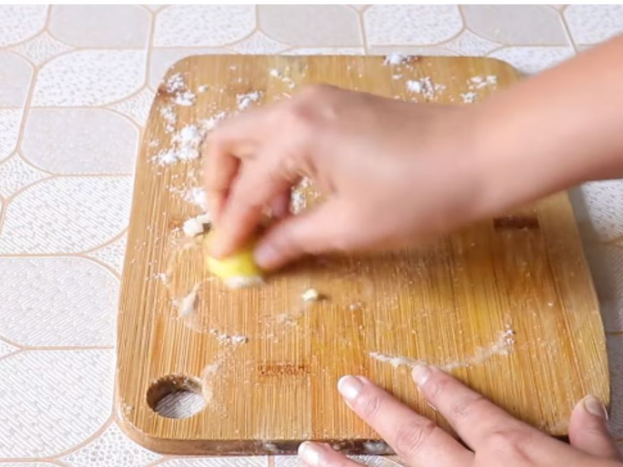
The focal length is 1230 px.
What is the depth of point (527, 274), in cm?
66.3
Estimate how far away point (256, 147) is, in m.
0.597
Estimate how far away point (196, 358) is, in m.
0.618
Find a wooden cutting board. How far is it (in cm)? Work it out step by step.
Location: (366, 302)
Opposite edges: (124, 277), (595, 308)
Size in the image = √((595 − 124)² + (308 − 277)²) = 472 px
Actual size ≈ 24.5 cm
Distance from the camera = focal length × actual size / size in the image = 1230 × 24.5 / 472 = 63.8 cm
